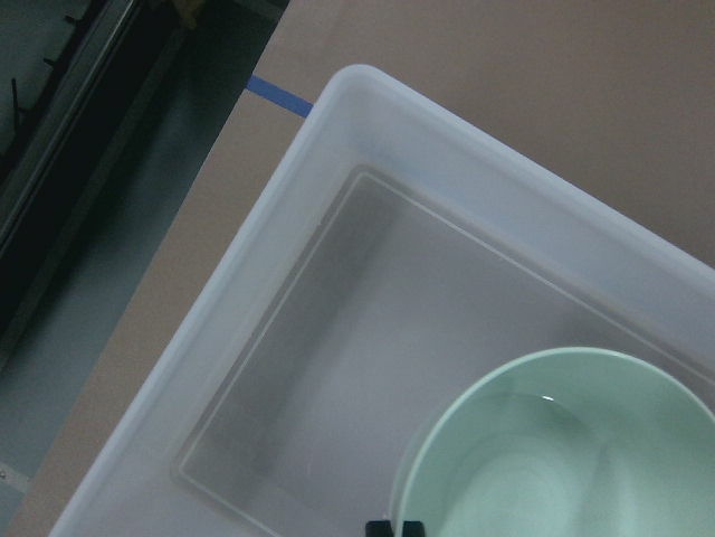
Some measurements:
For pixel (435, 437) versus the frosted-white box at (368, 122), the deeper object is the frosted-white box at (368, 122).
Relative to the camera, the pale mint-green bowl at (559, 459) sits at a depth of 9.3 inches.
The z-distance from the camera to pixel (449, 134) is 9.0 inches.
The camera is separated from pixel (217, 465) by 12.1 inches.
